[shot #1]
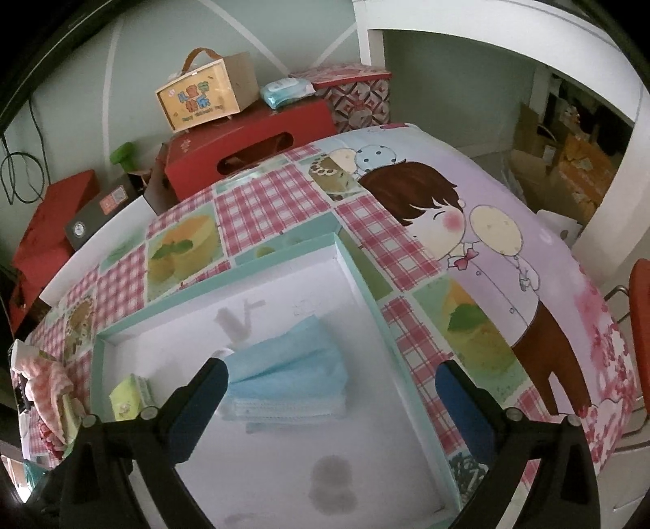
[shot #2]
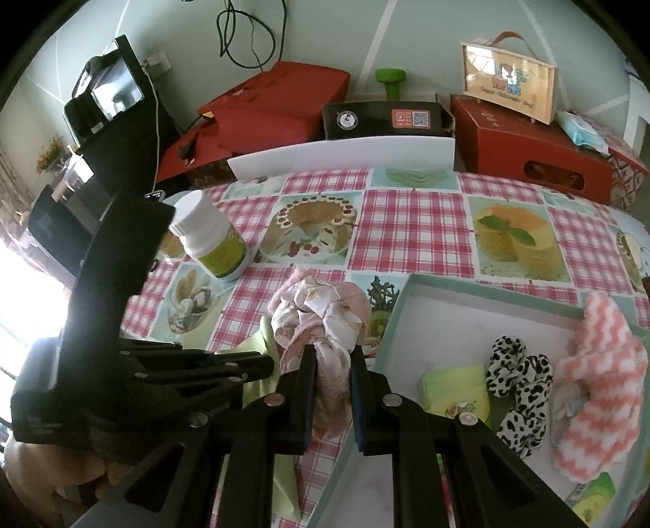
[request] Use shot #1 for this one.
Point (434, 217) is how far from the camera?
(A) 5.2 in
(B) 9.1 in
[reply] B
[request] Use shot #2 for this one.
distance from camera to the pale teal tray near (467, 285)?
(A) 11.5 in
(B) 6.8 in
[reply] B
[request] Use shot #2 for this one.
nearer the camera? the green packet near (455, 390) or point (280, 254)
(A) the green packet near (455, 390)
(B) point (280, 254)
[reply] A
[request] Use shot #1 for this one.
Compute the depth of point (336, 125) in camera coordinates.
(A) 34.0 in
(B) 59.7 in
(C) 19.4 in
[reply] C
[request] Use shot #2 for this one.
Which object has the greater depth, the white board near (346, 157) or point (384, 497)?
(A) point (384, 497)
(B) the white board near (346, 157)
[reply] B
